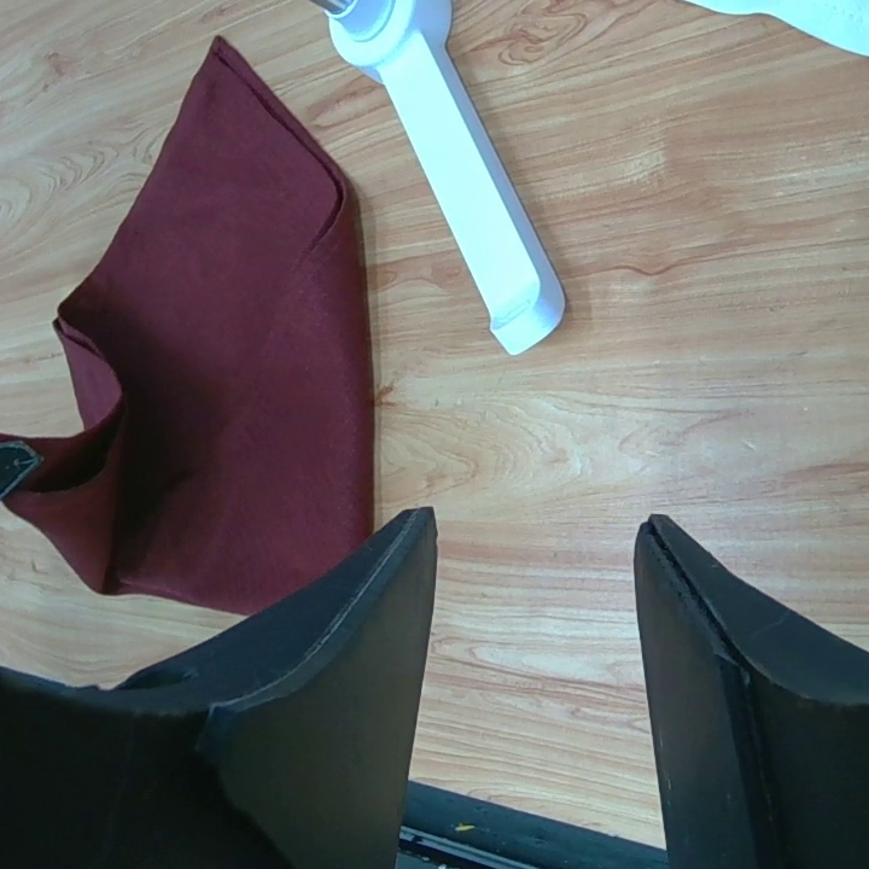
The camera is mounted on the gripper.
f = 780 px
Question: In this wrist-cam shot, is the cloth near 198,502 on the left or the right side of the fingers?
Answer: The cloth near 198,502? left.

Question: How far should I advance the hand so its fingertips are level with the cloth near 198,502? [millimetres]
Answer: 196 mm forward.

